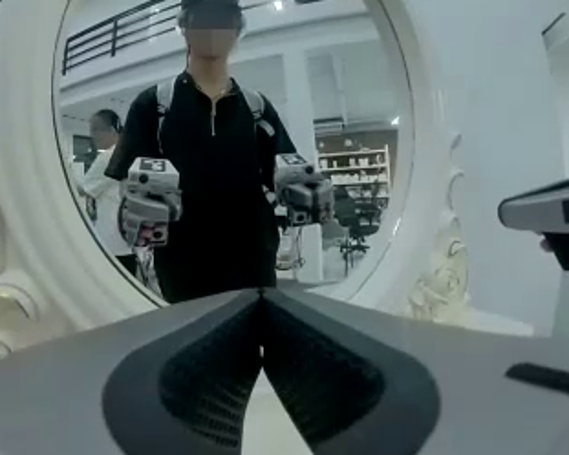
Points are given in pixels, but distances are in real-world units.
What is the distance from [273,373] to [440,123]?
0.402 m

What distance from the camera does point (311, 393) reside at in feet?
0.309

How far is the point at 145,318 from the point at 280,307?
0.154 feet

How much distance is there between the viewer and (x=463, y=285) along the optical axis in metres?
0.434

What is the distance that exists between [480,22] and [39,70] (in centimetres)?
86.3

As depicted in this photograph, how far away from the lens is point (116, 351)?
2.69 inches

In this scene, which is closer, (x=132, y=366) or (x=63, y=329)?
(x=132, y=366)

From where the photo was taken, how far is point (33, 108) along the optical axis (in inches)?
5.77

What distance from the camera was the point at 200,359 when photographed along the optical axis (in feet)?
0.264

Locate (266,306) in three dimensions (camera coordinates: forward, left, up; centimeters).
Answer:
(10.9, 0.7, -3.1)

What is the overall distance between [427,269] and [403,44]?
0.341 meters

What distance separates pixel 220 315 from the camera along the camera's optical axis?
3.76 inches

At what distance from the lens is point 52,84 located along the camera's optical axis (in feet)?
0.532

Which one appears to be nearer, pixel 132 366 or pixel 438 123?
pixel 132 366

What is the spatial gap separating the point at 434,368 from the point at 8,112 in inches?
10.74

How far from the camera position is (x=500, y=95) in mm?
519

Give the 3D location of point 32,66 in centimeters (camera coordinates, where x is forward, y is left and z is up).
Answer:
(13.8, 19.7, 11.4)

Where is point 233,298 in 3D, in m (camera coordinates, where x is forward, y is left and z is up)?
(0.107, 0.019, -0.028)

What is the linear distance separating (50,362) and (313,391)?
3.15 inches

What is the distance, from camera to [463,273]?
0.438 meters

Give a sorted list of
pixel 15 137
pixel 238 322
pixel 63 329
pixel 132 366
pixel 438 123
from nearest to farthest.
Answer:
pixel 132 366
pixel 238 322
pixel 15 137
pixel 63 329
pixel 438 123

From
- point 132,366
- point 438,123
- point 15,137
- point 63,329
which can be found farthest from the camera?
point 438,123

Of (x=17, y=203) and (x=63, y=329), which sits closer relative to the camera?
(x=17, y=203)
